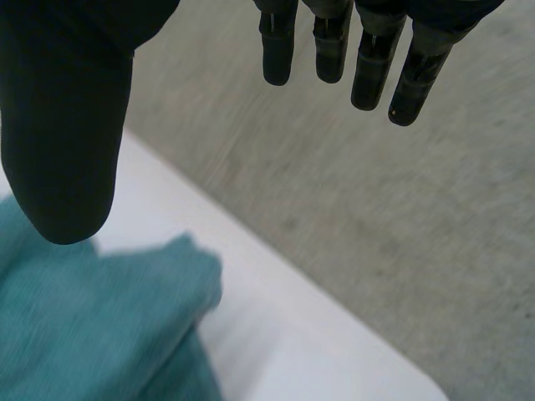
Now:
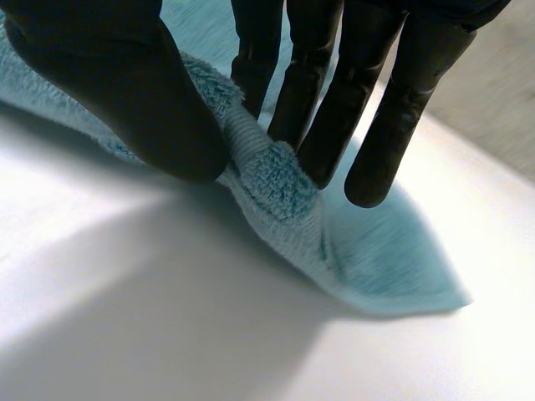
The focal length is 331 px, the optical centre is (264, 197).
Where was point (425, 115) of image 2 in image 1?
[303, 281]
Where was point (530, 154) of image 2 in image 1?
[381, 316]
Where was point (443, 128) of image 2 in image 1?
[318, 291]
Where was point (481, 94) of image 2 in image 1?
[344, 267]
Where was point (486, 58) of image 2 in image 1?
[345, 241]
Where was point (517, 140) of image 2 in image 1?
[372, 305]
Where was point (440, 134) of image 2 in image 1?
[314, 300]
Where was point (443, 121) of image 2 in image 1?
[318, 284]
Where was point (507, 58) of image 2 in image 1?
[359, 244]
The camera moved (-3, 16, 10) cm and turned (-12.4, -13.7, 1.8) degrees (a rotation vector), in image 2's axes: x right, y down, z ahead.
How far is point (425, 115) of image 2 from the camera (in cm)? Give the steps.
Same point in image 1: (303, 281)
Lens distortion: small
Corrected for the turn = (303, 281) rotated by (12.4, 13.7, -1.8) degrees = (387, 207)
Disparity in y = 207 - 115 = 92 px
Pixels from centre = 207 - 197 = 10 px
Depth = (focal length * move down - pixels from centre * move ahead) / disparity = (331 * 16 - 10 * 10) / 92 = (5296 - 100) / 92 = 5196 / 92 = 56.5 cm
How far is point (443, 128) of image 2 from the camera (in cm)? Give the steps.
Same point in image 1: (318, 291)
Lens distortion: small
Corrected for the turn = (318, 291) rotated by (12.4, 13.7, -1.8) degrees = (403, 218)
Disparity in y = 218 - 128 = 90 px
Pixels from centre = 218 - 197 = 21 px
Depth = (focal length * move down - pixels from centre * move ahead) / disparity = (331 * 16 - 21 * 10) / 90 = (5296 - 210) / 90 = 5086 / 90 = 56.5 cm
